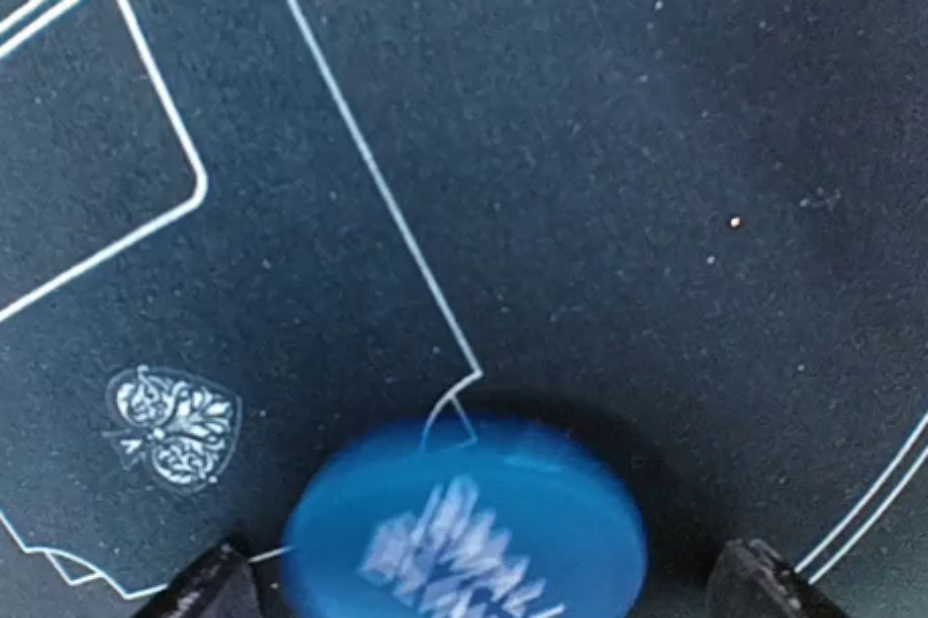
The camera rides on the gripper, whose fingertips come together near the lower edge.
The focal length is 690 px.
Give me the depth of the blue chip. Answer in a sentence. Judging by eye, the blue chip is 8.2cm from the camera.
